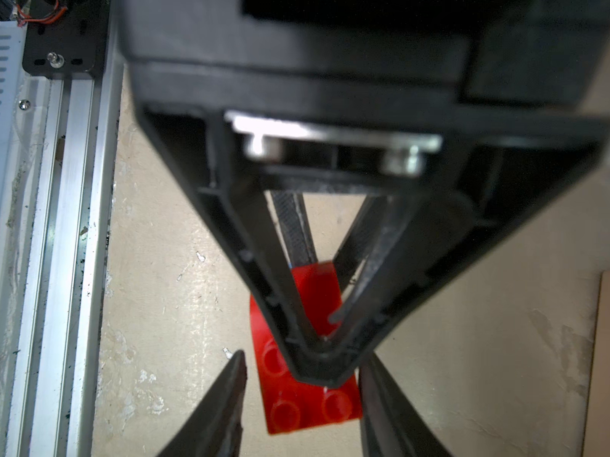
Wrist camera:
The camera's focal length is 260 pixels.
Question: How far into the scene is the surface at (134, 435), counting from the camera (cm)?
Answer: 20.8

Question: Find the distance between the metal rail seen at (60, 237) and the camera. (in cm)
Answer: 22.9

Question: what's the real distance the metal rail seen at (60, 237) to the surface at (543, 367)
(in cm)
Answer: 42.8

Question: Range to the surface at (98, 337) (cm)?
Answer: 21.8

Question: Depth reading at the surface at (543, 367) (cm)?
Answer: 21.4

